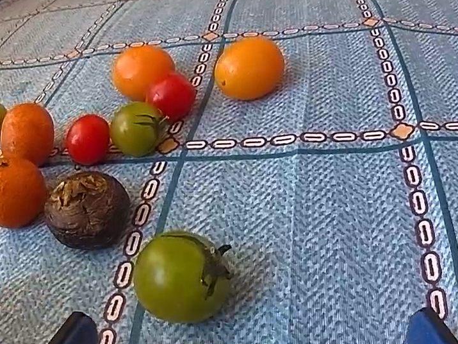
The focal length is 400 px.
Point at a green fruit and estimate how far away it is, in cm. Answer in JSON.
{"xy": [182, 278], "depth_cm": 12.5}
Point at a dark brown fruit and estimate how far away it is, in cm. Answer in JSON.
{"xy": [89, 205], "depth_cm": 16.2}
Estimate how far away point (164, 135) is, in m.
0.219
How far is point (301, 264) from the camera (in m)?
0.155
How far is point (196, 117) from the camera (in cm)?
22.8
